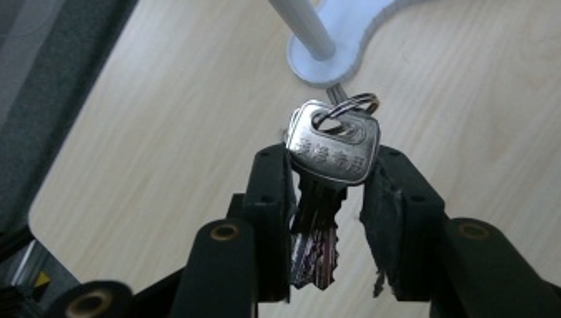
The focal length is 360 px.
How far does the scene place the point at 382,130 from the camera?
0.273 m

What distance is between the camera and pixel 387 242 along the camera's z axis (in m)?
0.083

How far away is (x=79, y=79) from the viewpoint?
116.7 cm

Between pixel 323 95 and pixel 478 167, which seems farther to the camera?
pixel 323 95

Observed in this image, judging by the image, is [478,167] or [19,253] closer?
[478,167]

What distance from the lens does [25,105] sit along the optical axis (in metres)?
1.234

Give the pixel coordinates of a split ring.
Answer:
[363, 99]

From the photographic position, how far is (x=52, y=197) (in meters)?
0.381

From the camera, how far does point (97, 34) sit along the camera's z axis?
1.159 m

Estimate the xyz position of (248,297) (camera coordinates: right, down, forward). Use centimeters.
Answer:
(-0.5, 2.1, 5.5)

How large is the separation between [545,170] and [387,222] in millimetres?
214

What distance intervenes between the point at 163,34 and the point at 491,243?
351mm

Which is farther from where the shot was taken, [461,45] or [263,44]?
[263,44]

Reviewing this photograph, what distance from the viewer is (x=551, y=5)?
239mm

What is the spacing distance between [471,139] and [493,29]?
0.082 metres

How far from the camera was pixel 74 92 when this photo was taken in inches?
46.02

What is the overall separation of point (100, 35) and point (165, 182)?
3.363ft

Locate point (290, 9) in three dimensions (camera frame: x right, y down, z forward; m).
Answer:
(0.006, -0.087, 0.208)
